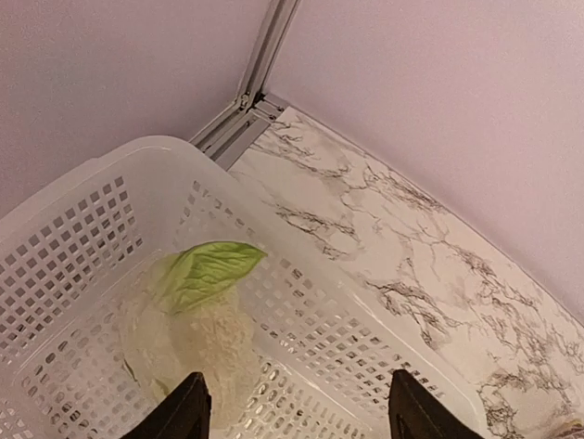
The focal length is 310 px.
sensor-to-point at 521,379 distance (centimeters):
34.6
distance the point at 375,120 to the point at 110,268 (centimeters):
40.9
camera-nearest of the point at 458,290 and the point at 159,166:
point at 159,166
